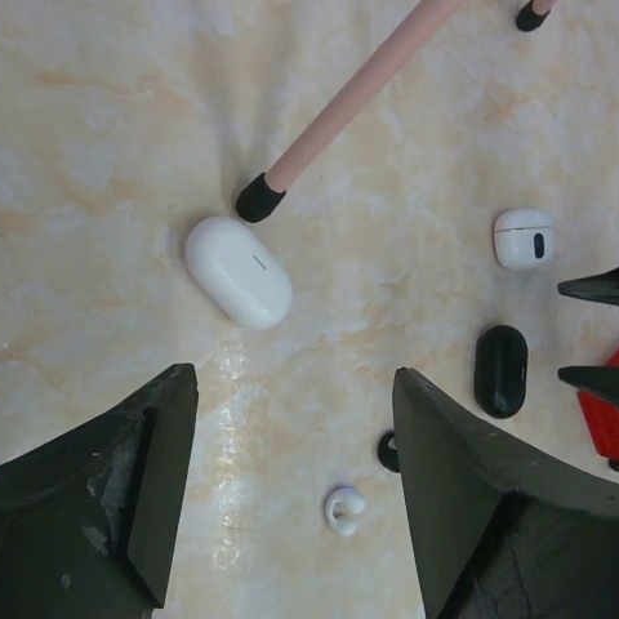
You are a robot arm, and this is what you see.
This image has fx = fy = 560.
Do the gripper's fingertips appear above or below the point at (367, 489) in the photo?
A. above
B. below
A.
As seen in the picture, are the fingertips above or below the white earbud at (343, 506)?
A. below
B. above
B.
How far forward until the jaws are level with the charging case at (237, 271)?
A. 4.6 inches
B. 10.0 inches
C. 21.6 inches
A.
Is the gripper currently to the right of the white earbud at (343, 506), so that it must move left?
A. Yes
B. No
B.
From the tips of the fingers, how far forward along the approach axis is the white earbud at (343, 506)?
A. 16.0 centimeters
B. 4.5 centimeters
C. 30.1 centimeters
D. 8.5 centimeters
B.
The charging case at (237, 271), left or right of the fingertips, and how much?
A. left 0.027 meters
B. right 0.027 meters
A.
